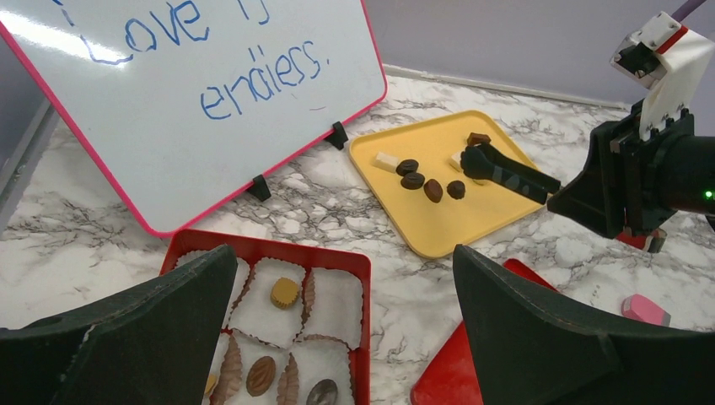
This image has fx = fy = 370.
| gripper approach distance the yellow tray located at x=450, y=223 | 23.4 cm. |
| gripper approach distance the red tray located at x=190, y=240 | 13.3 cm. |
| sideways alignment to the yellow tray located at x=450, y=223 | 13.7 cm to the right. |
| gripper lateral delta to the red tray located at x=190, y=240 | 16.6 cm to the left. |
